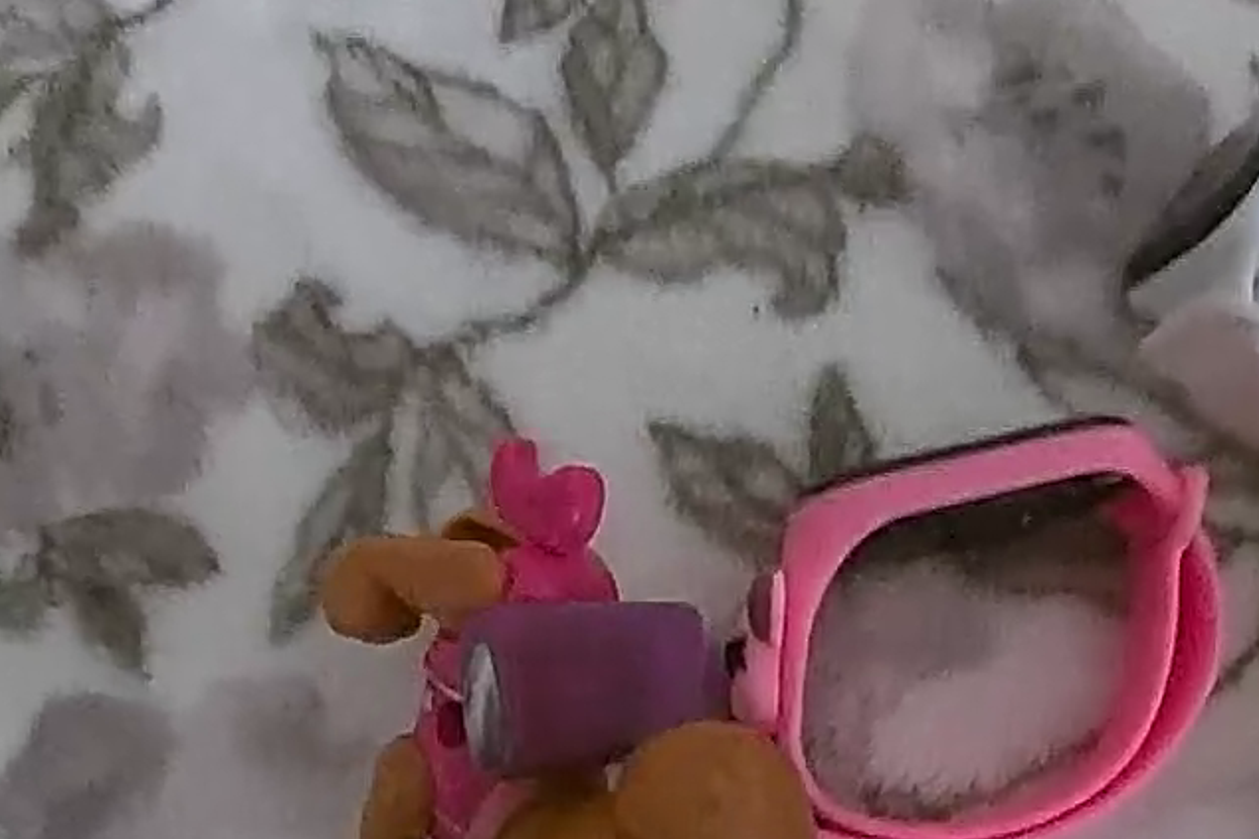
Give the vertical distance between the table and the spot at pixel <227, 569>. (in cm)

0.0 cm

